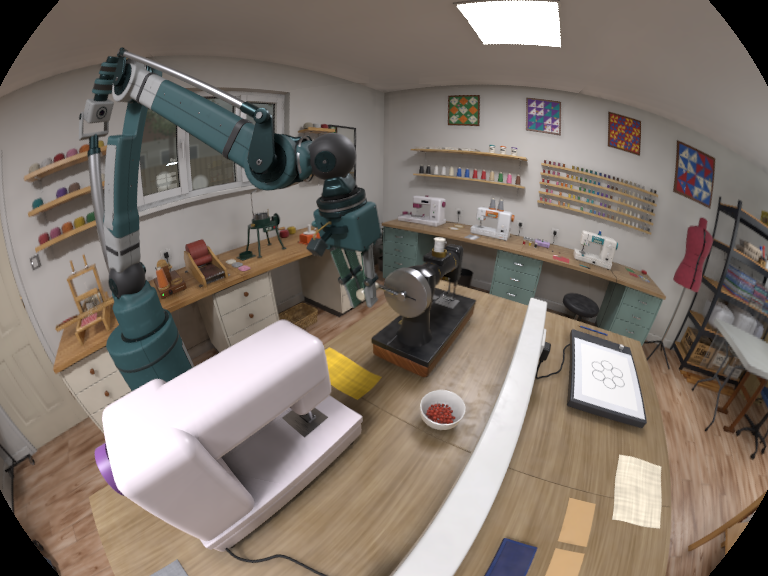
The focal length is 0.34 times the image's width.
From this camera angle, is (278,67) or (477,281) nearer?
(278,67)

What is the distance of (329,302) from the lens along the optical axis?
2475mm

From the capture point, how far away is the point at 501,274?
2.282 m

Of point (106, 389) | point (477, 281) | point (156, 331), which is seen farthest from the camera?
point (477, 281)

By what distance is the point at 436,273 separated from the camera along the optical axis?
0.648 m

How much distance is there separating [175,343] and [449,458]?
2.885 ft

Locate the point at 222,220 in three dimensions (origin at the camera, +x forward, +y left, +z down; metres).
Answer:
(1.776, 1.296, -0.542)

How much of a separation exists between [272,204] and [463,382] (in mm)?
2172

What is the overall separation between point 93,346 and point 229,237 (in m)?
1.391

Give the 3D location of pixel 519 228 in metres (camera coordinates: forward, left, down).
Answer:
(2.544, -1.479, -0.649)

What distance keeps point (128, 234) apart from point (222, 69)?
180.7 centimetres

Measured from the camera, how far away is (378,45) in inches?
56.56

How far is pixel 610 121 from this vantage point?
149.4 centimetres

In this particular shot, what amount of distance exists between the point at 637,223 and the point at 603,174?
62.0 cm

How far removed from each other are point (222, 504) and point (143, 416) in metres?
0.157

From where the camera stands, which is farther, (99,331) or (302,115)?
(302,115)

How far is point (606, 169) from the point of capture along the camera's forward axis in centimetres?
174.5

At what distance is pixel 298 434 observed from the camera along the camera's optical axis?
0.416 meters

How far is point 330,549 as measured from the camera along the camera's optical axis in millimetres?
266

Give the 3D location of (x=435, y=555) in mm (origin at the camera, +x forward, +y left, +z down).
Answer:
(180, -58, 302)

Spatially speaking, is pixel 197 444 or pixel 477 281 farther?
pixel 477 281

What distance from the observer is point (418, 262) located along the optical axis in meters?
2.848

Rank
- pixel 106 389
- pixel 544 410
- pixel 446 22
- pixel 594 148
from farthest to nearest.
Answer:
pixel 594 148, pixel 446 22, pixel 106 389, pixel 544 410
